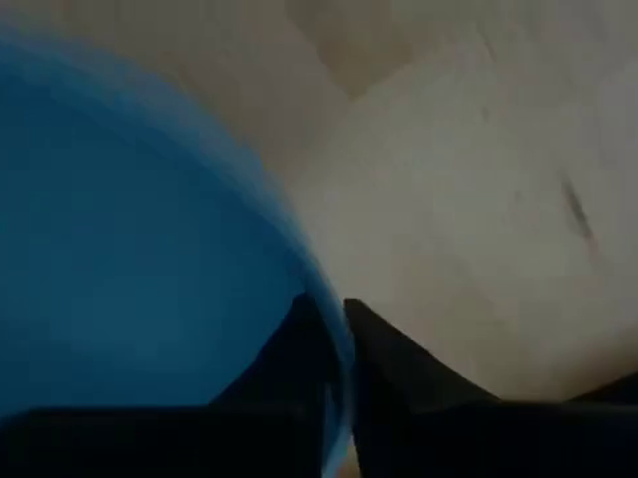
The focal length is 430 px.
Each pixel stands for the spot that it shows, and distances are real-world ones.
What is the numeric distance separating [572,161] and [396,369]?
117 millimetres

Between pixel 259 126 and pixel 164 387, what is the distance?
94mm

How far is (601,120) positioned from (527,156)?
0.023 m

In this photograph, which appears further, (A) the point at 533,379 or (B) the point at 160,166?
(A) the point at 533,379

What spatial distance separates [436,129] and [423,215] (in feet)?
0.102

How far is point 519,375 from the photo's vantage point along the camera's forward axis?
0.212 m

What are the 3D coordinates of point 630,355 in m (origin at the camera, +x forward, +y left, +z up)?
(0.212, -0.145, -0.054)

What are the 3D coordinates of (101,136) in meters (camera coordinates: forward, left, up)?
(0.119, 0.063, 0.030)

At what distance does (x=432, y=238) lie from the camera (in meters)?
0.160

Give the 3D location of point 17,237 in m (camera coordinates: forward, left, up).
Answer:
(0.130, 0.096, 0.001)

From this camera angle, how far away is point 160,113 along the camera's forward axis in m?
0.123

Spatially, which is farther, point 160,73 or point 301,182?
point 301,182

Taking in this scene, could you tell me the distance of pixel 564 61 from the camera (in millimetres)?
129

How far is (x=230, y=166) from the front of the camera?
0.444 ft

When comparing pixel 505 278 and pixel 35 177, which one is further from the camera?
pixel 505 278

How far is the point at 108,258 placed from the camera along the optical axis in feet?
0.443

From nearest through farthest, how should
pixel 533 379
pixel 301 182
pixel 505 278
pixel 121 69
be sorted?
pixel 121 69, pixel 301 182, pixel 505 278, pixel 533 379

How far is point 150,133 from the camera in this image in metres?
0.123

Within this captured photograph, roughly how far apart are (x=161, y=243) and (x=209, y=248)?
16 mm

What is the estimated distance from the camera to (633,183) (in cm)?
15.6

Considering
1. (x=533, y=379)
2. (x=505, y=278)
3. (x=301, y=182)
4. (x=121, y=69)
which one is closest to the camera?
(x=121, y=69)

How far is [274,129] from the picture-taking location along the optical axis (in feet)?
0.426

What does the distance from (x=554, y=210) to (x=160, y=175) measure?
0.444 ft
